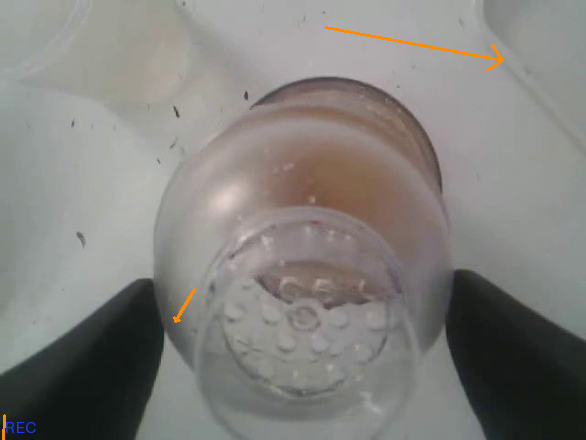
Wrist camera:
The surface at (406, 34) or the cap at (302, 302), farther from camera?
The surface at (406, 34)
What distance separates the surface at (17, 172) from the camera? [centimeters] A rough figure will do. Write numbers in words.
Thirty-four centimetres
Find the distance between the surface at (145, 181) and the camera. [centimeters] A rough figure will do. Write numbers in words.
Thirty-three centimetres
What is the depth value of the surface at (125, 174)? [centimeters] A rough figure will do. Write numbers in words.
Thirty-three centimetres
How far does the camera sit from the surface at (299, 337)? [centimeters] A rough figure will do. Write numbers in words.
Ten centimetres
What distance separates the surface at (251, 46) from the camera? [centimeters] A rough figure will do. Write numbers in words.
Thirty-two centimetres
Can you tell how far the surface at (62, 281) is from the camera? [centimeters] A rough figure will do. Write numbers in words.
Thirty-four centimetres
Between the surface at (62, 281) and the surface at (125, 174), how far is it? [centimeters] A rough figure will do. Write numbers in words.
Nine centimetres
